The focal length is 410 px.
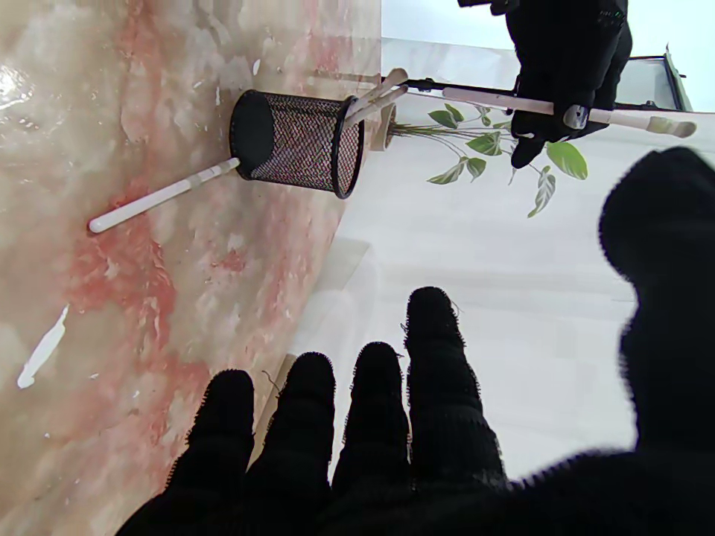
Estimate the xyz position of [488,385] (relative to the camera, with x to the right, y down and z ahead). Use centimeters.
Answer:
(19.5, 17.5, 59.6)

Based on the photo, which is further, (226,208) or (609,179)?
(609,179)

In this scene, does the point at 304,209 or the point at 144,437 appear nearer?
the point at 144,437

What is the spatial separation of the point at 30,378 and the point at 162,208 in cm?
12.9

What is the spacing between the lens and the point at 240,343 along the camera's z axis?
452mm

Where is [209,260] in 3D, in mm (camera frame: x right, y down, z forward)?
(-130, -6, 364)

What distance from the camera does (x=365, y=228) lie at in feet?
2.537

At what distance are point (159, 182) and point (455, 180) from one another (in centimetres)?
67.6

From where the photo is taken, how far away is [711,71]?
171.0 cm

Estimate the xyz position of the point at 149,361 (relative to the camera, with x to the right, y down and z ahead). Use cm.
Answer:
(-15.6, 7.0, 31.1)

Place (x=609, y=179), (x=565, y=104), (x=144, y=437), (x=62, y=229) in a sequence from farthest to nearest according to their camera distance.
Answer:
(x=609, y=179)
(x=144, y=437)
(x=565, y=104)
(x=62, y=229)

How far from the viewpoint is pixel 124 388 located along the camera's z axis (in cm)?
29.2

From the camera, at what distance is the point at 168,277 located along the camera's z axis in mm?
315

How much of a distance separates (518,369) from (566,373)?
0.073 m

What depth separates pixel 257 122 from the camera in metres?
0.354

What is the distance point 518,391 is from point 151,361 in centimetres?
49.3

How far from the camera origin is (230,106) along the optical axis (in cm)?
34.7

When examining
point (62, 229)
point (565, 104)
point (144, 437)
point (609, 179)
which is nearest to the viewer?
point (62, 229)

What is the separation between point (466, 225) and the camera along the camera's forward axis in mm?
784

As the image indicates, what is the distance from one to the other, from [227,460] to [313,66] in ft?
1.604

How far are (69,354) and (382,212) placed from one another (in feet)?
2.031

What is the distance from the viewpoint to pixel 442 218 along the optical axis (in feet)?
2.602

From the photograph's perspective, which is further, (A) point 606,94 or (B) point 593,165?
(B) point 593,165
